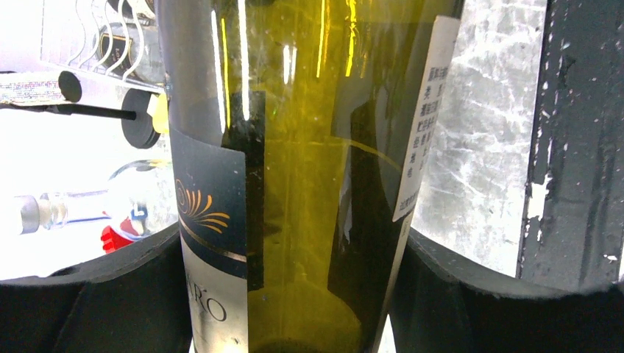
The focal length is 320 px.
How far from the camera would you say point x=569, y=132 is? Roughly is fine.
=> Approx. 0.25 meters
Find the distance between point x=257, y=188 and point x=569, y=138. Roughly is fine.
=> Approx. 0.29 meters
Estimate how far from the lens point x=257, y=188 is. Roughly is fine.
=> Approx. 0.07 meters
